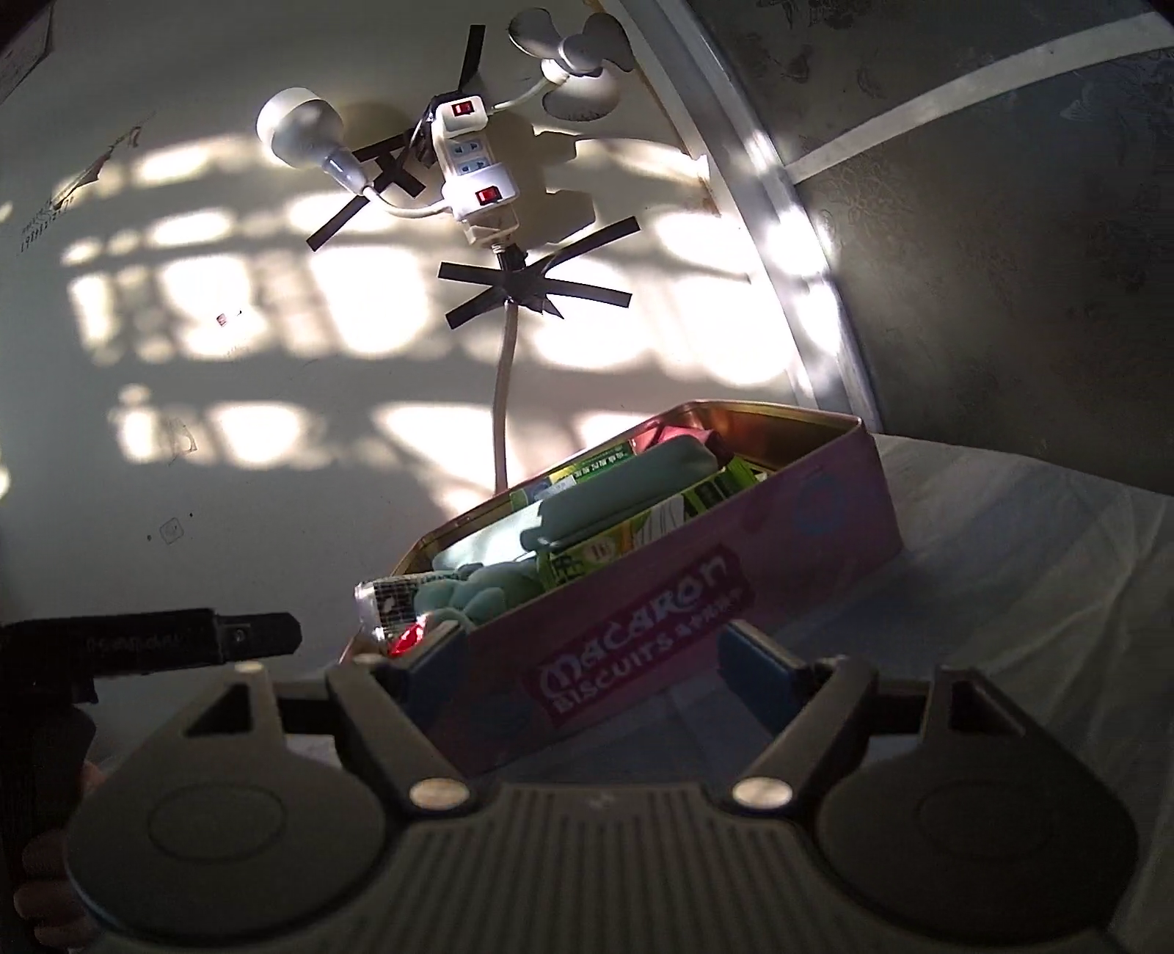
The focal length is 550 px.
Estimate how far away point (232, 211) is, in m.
0.45
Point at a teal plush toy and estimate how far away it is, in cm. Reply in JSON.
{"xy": [483, 594], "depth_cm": 27.9}
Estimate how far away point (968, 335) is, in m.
0.40
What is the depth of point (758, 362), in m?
0.63
